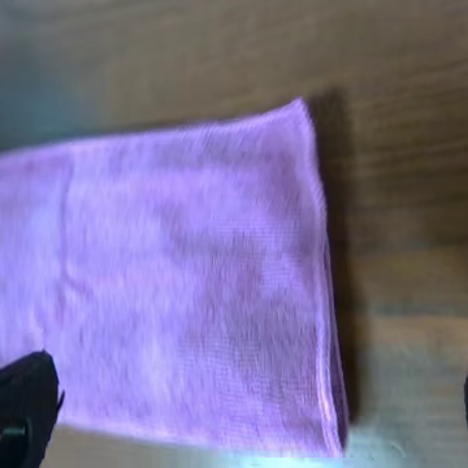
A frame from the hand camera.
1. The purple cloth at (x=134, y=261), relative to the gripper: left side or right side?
left
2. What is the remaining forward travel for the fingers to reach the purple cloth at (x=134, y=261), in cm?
12.3 centimetres
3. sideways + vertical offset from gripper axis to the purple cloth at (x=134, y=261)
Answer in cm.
left 6.5 centimetres and down 3.5 centimetres
